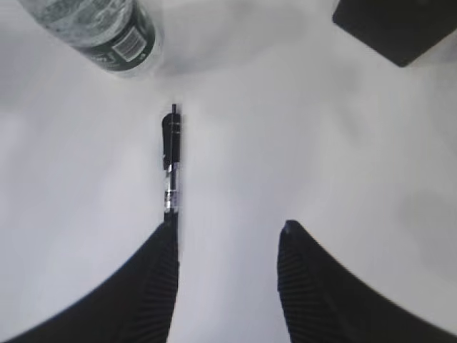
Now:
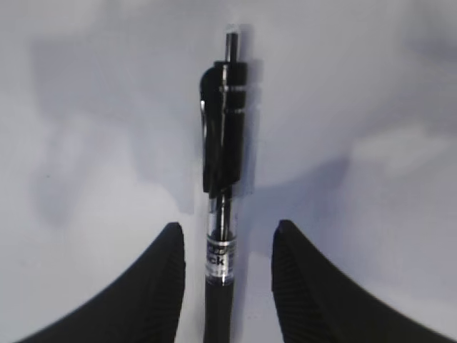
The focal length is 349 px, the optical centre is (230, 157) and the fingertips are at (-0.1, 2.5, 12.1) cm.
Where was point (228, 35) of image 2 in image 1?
[173, 104]
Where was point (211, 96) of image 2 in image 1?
[166, 126]
